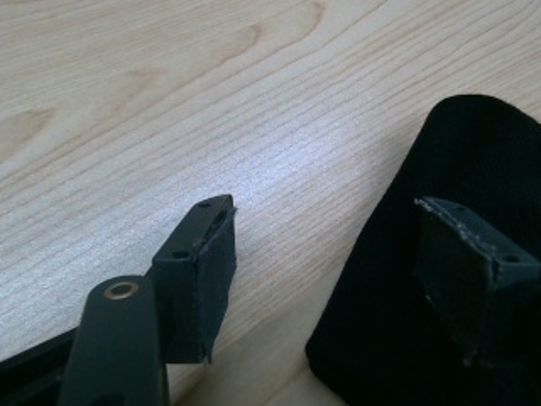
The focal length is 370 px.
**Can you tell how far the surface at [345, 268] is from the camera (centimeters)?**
about 10.2 centimeters

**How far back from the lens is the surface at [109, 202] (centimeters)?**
about 11.2 centimeters

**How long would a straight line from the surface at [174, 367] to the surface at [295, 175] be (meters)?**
about 0.068 meters

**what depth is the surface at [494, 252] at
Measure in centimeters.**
about 6.6 centimeters

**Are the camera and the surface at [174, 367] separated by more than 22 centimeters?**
no

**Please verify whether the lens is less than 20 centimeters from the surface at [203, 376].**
yes

